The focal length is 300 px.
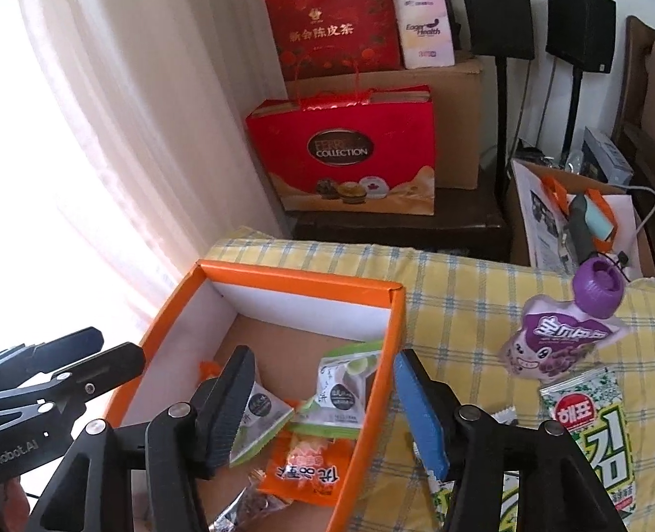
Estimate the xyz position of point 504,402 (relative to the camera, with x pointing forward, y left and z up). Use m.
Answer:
(0.178, -0.131, -0.099)

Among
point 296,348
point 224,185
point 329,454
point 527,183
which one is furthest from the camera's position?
point 527,183

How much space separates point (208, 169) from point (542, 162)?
78.6cm

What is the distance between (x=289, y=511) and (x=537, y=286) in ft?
0.903

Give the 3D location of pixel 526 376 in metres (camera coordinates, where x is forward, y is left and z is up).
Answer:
(0.178, -0.148, -0.081)

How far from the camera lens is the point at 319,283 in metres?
0.193

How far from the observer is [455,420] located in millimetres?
69

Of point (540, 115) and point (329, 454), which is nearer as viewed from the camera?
point (329, 454)

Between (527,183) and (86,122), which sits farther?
(527,183)

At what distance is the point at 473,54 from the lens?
0.451 m

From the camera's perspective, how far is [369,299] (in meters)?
0.186

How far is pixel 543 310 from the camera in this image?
13.7 cm

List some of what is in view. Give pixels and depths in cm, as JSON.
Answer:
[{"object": "purple drink pouch", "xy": [563, 335], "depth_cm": 13.3}, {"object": "cardboard box", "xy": [455, 94], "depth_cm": 43.0}, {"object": "orange box", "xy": [302, 283], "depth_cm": 20.0}, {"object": "orange snack pack", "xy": [308, 468], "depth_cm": 16.6}, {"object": "paper bag", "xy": [567, 213], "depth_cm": 45.7}]

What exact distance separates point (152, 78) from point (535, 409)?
1.594 feet

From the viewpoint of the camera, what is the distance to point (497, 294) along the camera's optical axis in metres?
0.235

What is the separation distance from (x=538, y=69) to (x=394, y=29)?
1.660 feet

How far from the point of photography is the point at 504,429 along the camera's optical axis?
0.208 feet

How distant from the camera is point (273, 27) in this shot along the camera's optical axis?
41.9cm
